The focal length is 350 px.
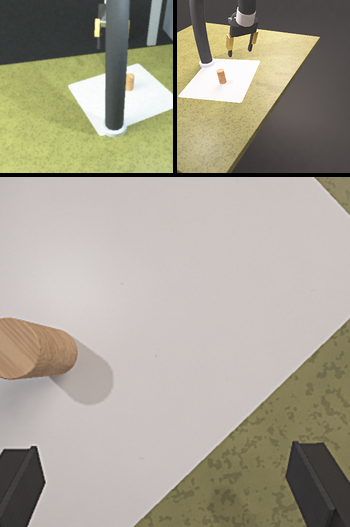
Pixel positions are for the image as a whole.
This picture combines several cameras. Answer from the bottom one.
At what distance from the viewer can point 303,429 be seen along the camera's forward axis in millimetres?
271

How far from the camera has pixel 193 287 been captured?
27.9cm

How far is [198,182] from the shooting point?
0.922ft

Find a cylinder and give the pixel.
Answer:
(25,349)

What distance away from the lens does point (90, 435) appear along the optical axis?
27.9 centimetres

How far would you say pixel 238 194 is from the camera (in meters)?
0.279

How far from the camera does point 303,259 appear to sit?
0.275 metres
